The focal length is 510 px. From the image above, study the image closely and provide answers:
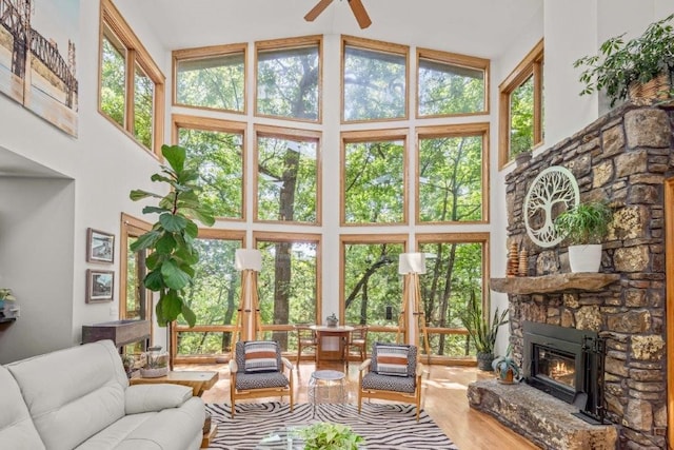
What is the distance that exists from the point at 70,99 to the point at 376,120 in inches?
205

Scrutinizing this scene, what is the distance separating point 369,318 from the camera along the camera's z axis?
8547mm

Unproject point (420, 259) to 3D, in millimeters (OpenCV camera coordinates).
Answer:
(1295, 537, 7910)

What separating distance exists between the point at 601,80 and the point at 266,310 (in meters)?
5.86

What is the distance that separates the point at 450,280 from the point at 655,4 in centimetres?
484

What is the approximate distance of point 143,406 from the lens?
392cm

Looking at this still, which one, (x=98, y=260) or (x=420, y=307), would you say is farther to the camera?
(x=420, y=307)

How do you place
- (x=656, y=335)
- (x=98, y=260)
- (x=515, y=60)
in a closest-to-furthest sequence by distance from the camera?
1. (x=656, y=335)
2. (x=98, y=260)
3. (x=515, y=60)

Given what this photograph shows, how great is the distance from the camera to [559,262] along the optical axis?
504 centimetres

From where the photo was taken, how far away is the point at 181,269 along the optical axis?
16.0 ft

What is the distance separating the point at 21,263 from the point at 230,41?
507cm

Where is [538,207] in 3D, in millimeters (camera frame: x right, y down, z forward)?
(2127, -189, 5395)

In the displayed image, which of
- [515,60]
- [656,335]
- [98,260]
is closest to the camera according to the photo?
[656,335]

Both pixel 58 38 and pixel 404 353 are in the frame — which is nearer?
pixel 58 38

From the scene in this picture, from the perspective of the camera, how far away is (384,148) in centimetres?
874

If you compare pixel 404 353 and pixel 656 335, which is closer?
pixel 656 335

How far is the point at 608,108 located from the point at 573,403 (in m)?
2.71

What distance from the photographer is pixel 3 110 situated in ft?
11.6

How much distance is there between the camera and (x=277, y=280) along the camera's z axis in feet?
27.9

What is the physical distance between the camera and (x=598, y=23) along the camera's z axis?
479 cm

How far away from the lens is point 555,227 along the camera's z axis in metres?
4.88

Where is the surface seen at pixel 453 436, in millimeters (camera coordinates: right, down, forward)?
(1070, 1946, 4703)

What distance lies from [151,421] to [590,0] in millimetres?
5303
